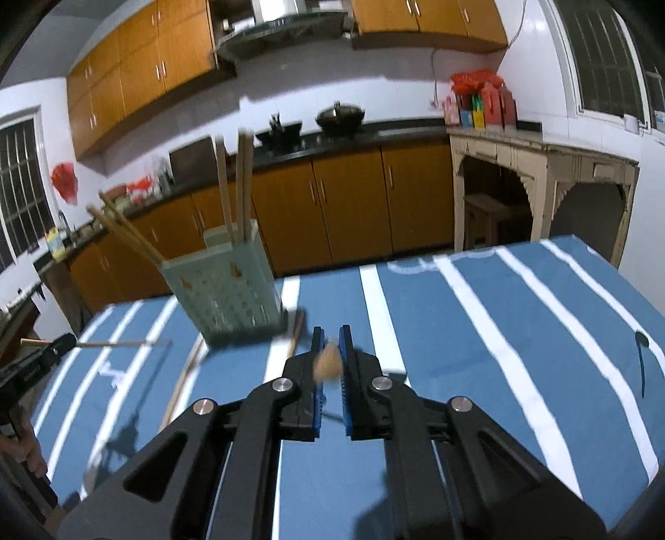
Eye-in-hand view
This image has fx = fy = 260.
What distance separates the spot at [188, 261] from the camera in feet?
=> 0.9 feet
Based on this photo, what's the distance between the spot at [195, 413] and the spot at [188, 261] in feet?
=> 0.8 feet
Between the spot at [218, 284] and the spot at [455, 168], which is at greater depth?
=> the spot at [455, 168]
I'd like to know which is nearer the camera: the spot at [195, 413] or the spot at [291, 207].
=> the spot at [195, 413]
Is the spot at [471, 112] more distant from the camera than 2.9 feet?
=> yes
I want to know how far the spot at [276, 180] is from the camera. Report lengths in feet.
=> 4.4 feet
